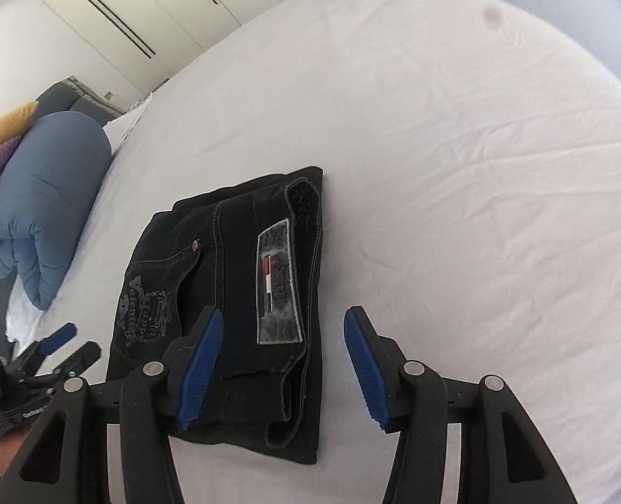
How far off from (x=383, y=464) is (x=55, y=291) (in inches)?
42.25

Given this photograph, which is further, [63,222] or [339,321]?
[63,222]

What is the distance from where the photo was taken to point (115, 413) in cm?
6.0

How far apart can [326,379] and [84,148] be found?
47.94 inches

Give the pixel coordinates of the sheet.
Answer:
[476,173]

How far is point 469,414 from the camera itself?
70mm

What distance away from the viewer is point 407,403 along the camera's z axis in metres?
0.07

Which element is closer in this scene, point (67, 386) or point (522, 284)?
point (67, 386)

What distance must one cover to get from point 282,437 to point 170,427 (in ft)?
0.38

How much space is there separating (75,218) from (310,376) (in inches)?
39.44

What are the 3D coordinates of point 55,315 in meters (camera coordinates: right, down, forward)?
(-0.779, 0.201, 0.601)

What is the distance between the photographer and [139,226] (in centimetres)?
45.8

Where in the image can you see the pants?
(235, 266)

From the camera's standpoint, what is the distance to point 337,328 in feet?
0.64

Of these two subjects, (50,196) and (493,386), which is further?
(50,196)

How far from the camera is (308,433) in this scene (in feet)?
0.51

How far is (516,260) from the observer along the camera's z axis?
15.5 cm

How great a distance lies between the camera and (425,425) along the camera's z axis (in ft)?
0.20

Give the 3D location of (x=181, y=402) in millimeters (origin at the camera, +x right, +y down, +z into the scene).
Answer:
(-35, 43, 66)
